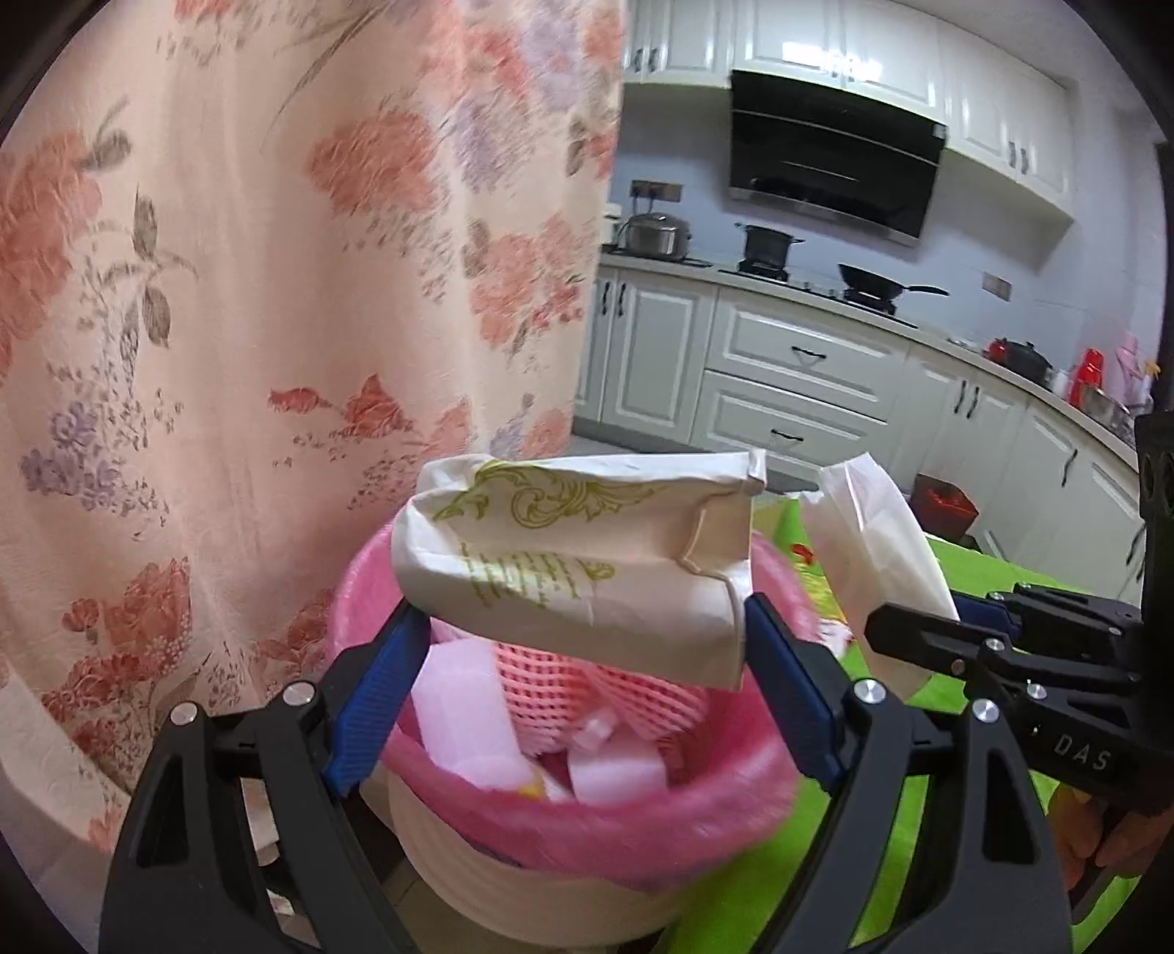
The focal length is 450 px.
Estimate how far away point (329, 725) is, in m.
0.065
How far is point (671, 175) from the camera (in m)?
1.781
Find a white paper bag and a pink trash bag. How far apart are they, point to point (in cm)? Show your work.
White paper bag: at (617, 561), depth ≈ 10.9 cm
Pink trash bag: at (735, 796), depth ≈ 11.5 cm
Gap in the image plane ≈ 9.1 cm
Depth gap = 11.5 − 10.9 = 0.6 cm
Straight-line distance = √(gap in the image plane² + depth gap²) = √(9.1² + 0.6²) = 9.1 cm
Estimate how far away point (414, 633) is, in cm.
10.2
